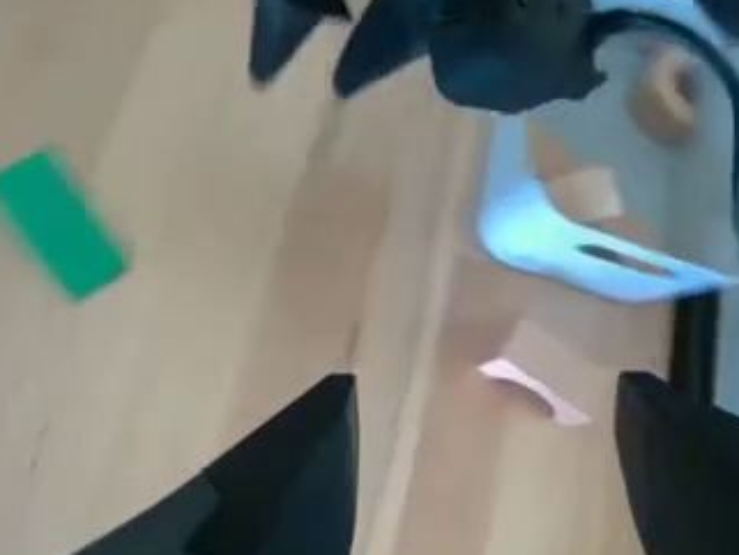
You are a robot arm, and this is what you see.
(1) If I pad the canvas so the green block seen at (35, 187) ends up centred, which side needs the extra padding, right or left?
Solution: left
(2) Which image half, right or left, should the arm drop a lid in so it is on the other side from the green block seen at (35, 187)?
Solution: right
